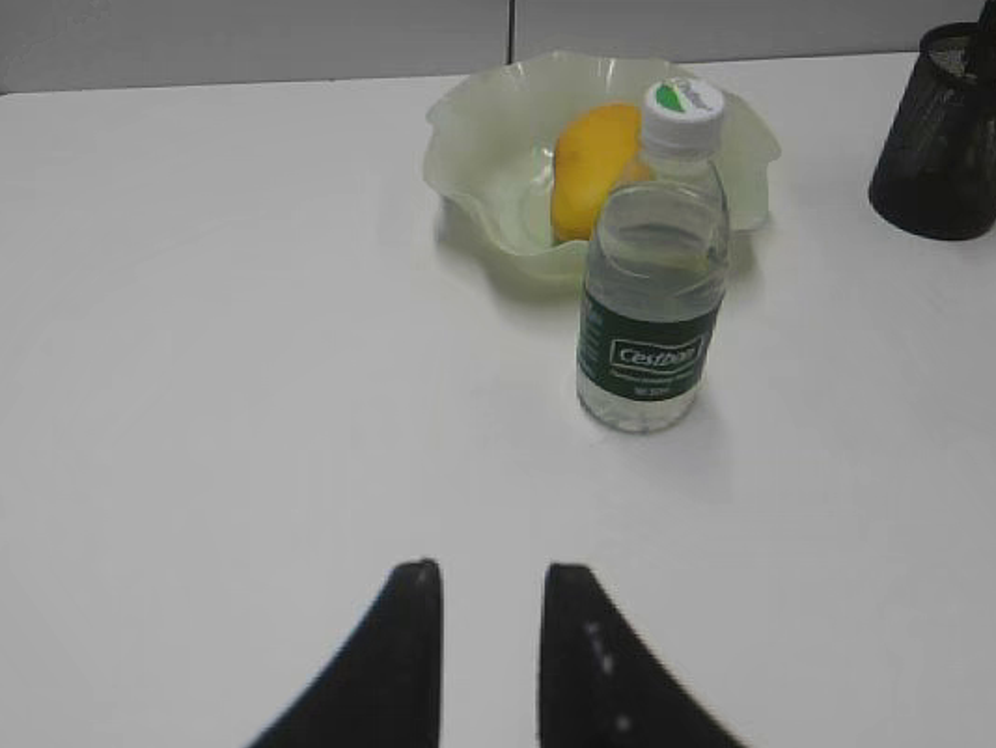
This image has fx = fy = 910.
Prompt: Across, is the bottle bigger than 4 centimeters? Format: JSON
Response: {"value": true}

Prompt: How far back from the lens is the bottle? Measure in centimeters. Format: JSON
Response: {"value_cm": 38.3}

